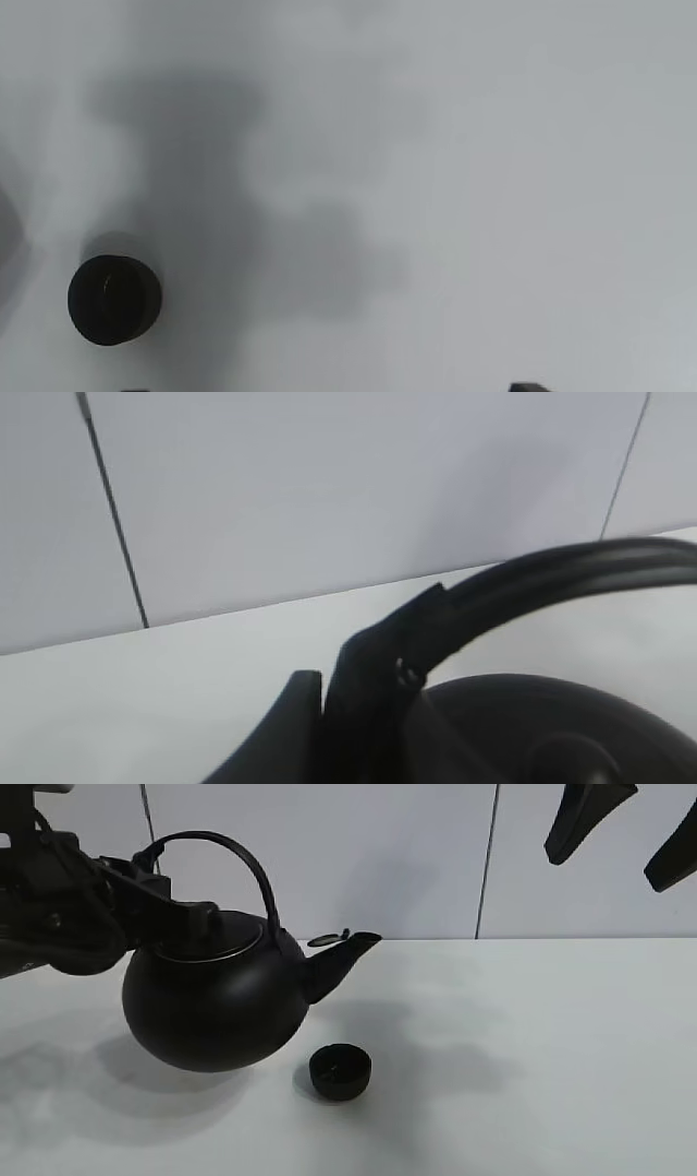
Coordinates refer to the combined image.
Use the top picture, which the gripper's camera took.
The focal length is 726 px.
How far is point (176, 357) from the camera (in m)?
0.37
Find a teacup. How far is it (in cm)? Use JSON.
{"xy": [113, 301], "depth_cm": 35.0}
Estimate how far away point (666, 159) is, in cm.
32.2
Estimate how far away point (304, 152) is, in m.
0.35
